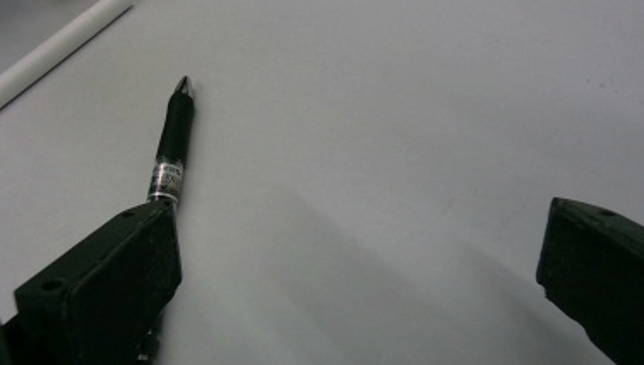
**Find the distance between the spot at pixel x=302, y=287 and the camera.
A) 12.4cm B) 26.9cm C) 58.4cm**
A

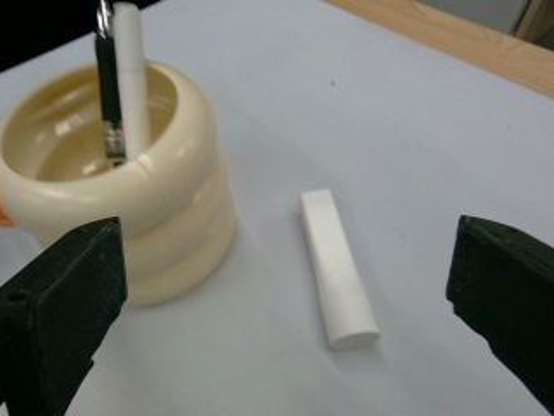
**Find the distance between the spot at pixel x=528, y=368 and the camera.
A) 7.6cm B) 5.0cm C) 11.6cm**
A

